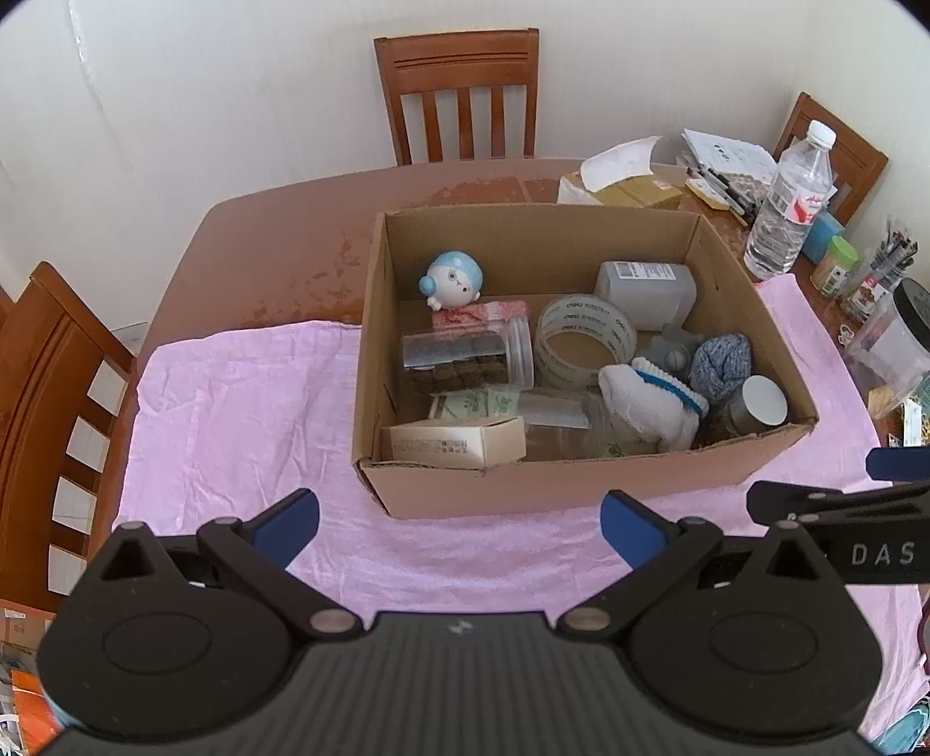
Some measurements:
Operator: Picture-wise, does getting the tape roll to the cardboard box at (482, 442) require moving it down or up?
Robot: Down.
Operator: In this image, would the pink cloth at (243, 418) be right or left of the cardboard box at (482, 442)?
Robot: Left.
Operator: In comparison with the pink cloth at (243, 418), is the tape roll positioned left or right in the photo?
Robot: Right.
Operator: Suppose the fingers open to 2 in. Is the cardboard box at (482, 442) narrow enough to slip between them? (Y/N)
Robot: Y.
